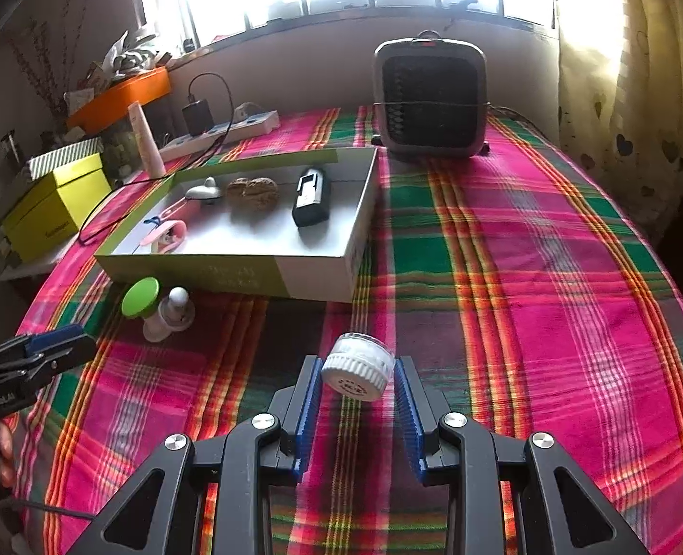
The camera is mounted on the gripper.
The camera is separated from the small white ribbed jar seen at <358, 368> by 10.3 cm.
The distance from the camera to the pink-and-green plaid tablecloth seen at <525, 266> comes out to 16.7 cm.
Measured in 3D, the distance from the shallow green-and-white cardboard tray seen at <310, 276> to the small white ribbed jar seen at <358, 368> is 6.8 cm.
